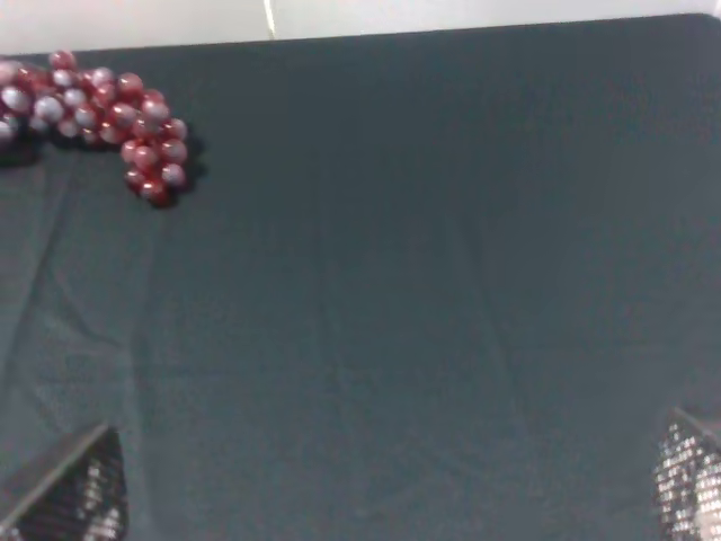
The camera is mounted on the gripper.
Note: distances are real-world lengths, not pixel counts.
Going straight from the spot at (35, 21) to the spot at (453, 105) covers 0.396 metres.
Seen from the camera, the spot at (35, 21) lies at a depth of 0.644 metres.
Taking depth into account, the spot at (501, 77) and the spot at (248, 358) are 0.351 metres apart.
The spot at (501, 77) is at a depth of 0.614 metres.
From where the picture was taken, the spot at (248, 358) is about 0.431 metres away.
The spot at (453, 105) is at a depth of 0.589 metres.
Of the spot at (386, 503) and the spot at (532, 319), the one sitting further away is the spot at (532, 319).
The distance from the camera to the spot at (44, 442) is 0.396 metres.
